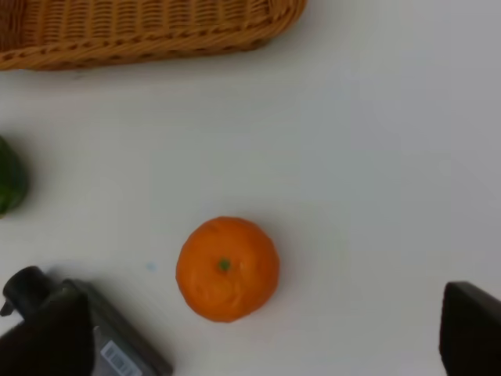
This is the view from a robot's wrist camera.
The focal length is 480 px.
Q1. How far forward must the end effector still travel before its fingertips come level with the orange near (228, 269), in inches? Use a full sentence.
A1. Along the tool axis, the orange near (228, 269) sits beyond the tool tip by 7.0in.

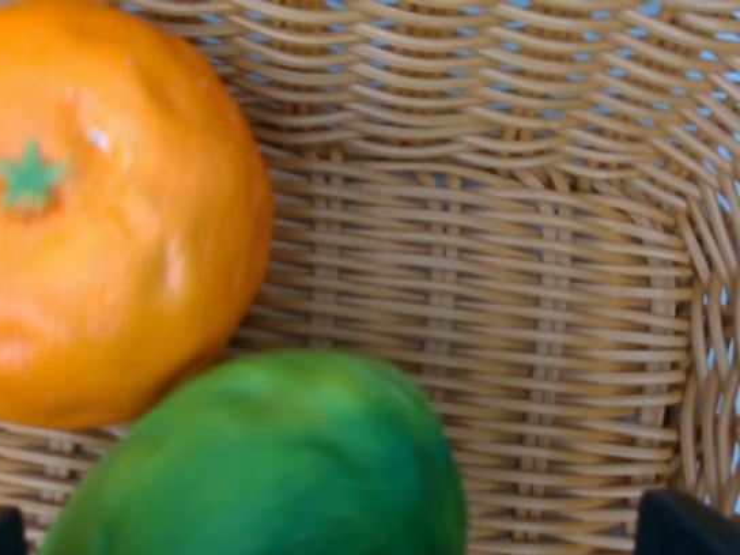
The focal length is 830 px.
Q2. How far forward must the end effector still travel before its fingertips come level with the tan basket near (536, 342), in inches? Use a full sentence.
A2. Along the tool axis, the tan basket near (536, 342) sits beyond the tool tip by 3.3in.

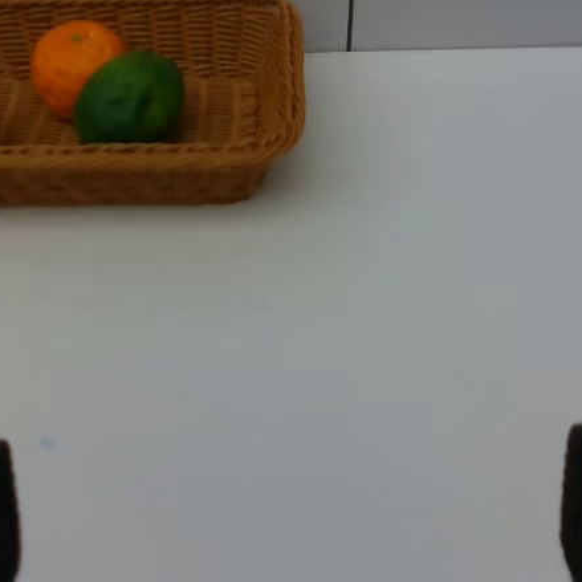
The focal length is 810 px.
Q3. How far forward must the end effector still travel before its fingertips come level with the tan basket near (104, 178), in inches? Use a full sentence.
A3. Along the tool axis, the tan basket sits beyond the tool tip by 15.9in.

